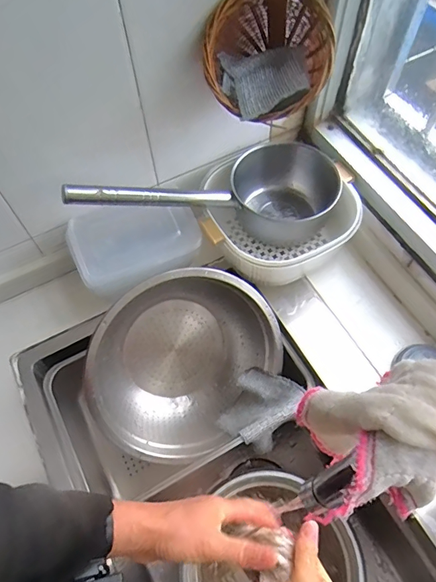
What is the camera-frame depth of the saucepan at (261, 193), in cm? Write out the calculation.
Edge pixels: (62, 193), (340, 193)
True size across the line of sight ~ 39.3 cm
Size in the image = 340 - 62 = 278 px
Focal length ~ 430 px
Depth = focal length * true size / size in the image = 430 * 39.3 / 278 = 60.8 cm
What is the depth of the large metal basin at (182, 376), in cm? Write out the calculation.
Edge pixels: (84, 365), (283, 365)
True size across the line of sight ~ 28.9 cm
Size in the image = 283 - 84 = 199 px
Depth = focal length * true size / size in the image = 430 * 28.9 / 199 = 62.4 cm
